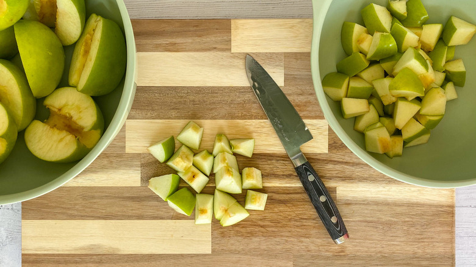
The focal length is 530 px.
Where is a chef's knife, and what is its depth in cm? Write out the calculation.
Position in the image: (293, 142)
Opposite edges: (248, 55), (343, 241)
Apparent size = √((343 - 248)² + (241 - 55)²) = 209 px
Actual size ≈ 24.4 cm
Distance from the camera = focal length · actual size / apparent size = 530 · 24.4 / 209 = 61.9 cm
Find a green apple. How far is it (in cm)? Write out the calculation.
Position in the image: (98, 57)
Opposite edges: (91, 95), (106, 19)
Apparent size = √((106 - 91)² + (95 - 19)²) = 77 px
Actual size ≈ 8.0 cm
Distance from the camera = focal length · actual size / apparent size = 530 · 8.0 / 77 = 55.1 cm
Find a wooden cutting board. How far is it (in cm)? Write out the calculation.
Position in the image: (232, 110)
Opposite edges: (25, 202), (452, 189)
Apparent size = √((452 - 25)² + (202 - 189)²) = 427 px
Actual size ≈ 50.6 cm
Distance from the camera = focal length · actual size / apparent size = 530 · 50.6 / 427 = 62.8 cm
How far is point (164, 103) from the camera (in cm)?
62.3
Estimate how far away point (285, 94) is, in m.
0.62
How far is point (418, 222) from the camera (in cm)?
62.9
